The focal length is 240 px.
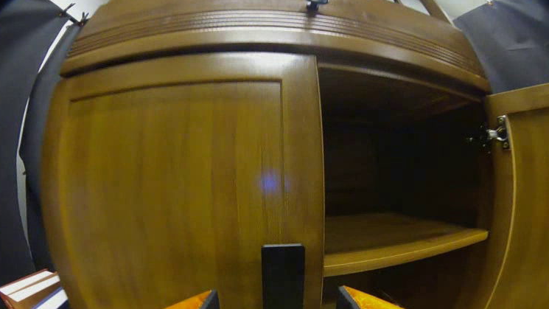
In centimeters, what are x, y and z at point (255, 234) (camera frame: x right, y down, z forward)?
(-1.5, 6.7, 16.7)

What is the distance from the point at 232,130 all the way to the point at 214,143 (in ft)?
0.059

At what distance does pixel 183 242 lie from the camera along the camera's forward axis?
0.524 feet

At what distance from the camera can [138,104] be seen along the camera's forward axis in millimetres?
171

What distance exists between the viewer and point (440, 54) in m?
0.218

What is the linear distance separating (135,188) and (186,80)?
107 millimetres

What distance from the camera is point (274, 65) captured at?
0.190 m

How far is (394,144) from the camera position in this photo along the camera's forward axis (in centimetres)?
49.4

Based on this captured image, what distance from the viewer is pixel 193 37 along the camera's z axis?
0.183 meters

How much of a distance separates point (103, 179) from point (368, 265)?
250mm

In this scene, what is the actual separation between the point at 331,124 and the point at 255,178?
0.421 metres

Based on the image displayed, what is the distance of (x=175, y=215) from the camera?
0.533 ft

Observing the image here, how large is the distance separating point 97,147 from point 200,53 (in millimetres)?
128

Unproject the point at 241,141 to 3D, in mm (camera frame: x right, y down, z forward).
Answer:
(-25, -12, 177)

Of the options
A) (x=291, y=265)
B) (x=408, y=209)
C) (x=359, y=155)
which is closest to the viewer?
(x=291, y=265)

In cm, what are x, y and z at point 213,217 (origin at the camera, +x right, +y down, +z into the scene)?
(-4.6, 5.3, 16.5)

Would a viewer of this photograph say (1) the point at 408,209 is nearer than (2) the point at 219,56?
No

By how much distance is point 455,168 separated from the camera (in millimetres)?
294

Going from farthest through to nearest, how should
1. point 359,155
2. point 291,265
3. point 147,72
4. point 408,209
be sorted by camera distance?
1. point 359,155
2. point 408,209
3. point 147,72
4. point 291,265

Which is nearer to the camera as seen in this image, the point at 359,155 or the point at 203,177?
the point at 203,177

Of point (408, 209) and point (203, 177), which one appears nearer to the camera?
point (203, 177)

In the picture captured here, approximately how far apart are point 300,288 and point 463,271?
0.295m

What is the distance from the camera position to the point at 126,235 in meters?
0.155
